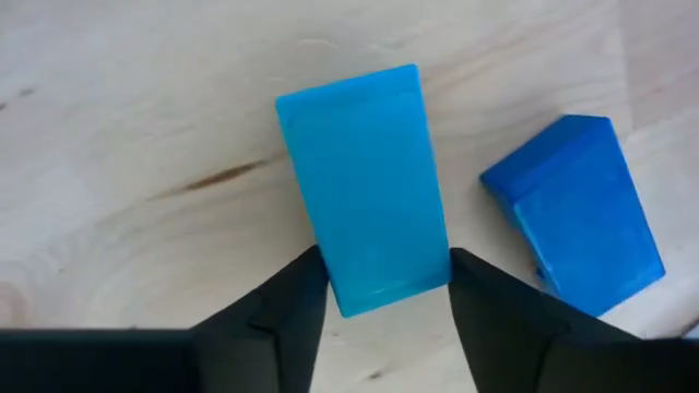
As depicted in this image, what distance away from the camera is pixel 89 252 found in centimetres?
9.4

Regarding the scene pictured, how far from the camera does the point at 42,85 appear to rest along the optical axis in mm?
82

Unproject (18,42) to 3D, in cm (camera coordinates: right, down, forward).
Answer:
(-7.5, -3.6, 7.9)

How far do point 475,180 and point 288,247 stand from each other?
6.1 centimetres

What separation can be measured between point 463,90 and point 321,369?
0.326 ft

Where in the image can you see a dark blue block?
[577,213]

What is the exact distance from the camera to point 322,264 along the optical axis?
3.65 inches

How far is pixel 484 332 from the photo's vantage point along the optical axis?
0.261ft

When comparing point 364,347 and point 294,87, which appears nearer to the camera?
point 294,87

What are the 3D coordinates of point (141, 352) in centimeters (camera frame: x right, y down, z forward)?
(-2.1, 1.5, 3.5)

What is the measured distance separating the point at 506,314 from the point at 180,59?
3.68 inches

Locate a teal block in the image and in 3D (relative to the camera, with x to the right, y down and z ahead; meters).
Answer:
[366, 174], at (0.003, -0.006, 0.088)

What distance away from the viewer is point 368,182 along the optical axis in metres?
0.09

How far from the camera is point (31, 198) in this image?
8.8 cm

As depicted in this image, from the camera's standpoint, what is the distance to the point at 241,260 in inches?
4.00

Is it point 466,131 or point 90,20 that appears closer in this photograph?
point 90,20

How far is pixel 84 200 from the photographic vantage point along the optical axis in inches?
3.57

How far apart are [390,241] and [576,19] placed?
0.08 metres
